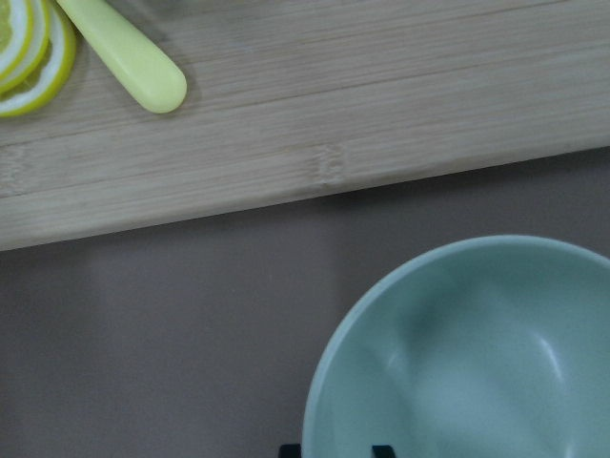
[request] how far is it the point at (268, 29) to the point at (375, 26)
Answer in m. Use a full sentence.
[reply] Taking depth into account, the point at (268, 29) and the point at (375, 26) are 0.046 m apart.
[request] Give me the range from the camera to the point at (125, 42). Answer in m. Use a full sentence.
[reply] The camera sees the point at (125, 42) at a depth of 0.183 m.
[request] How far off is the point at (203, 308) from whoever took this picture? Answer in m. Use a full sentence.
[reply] From where the picture was taken, the point at (203, 308) is about 0.197 m away.
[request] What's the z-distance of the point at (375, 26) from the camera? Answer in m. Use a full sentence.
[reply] The z-distance from the camera to the point at (375, 26) is 0.191 m.
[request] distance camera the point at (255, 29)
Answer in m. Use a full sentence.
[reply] The z-distance from the camera to the point at (255, 29) is 0.192 m.
